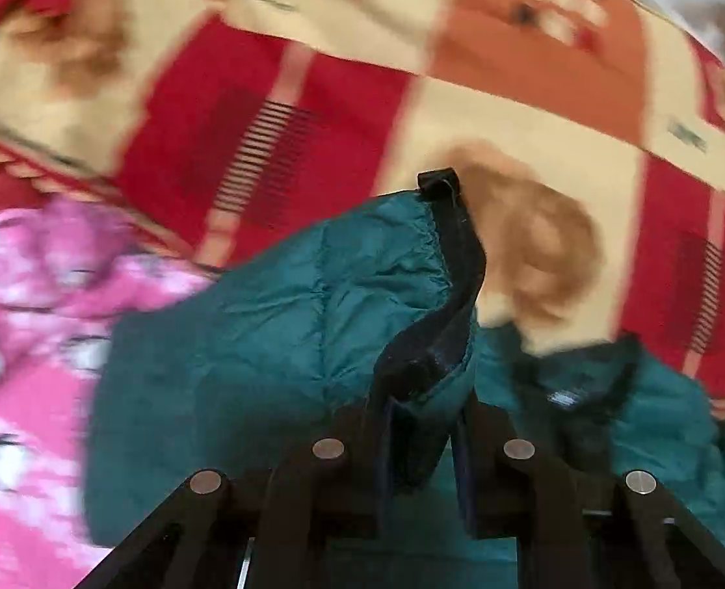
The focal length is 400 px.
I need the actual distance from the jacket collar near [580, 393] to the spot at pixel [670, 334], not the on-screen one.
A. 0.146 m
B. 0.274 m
A. 0.146 m

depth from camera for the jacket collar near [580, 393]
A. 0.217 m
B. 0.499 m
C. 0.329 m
C. 0.329 m

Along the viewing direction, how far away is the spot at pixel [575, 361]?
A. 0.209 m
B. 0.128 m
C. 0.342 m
C. 0.342 m

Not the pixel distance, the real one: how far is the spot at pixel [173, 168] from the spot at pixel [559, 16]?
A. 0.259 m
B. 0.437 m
B. 0.437 m

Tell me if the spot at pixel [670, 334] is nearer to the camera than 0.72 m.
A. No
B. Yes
B. Yes

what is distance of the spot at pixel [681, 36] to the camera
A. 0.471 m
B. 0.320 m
B. 0.320 m

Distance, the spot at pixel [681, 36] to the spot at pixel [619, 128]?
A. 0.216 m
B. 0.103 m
A. 0.216 m

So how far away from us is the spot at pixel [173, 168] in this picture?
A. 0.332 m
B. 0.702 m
A. 0.332 m

